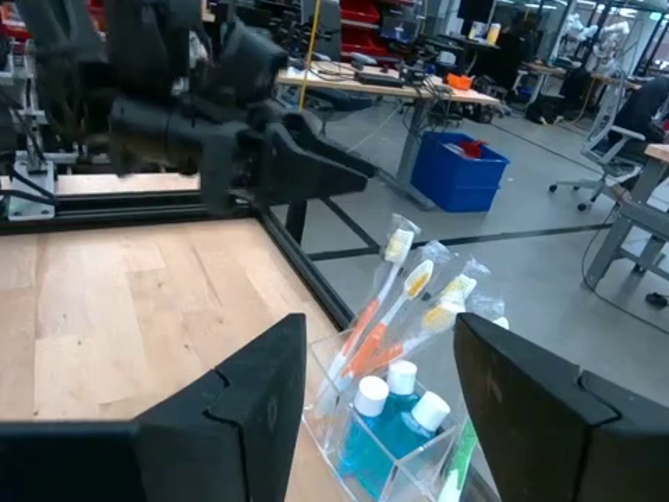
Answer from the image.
pixel (654, 332) vs pixel (402, 215) nearer camera: pixel (654, 332)
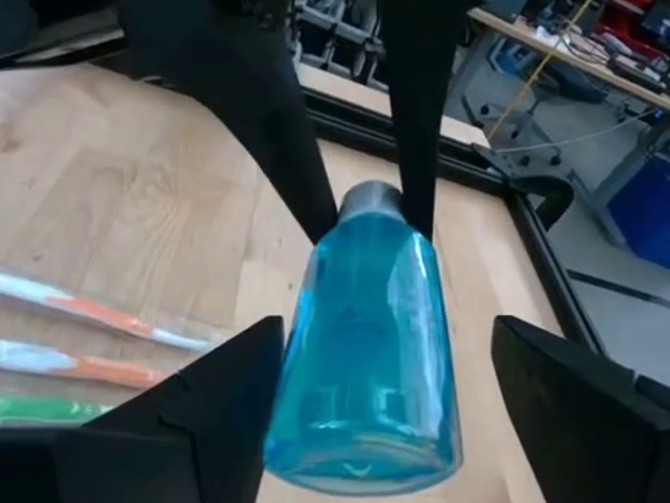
pixel (22, 168) vs pixel (353, 58) nearer camera: pixel (22, 168)
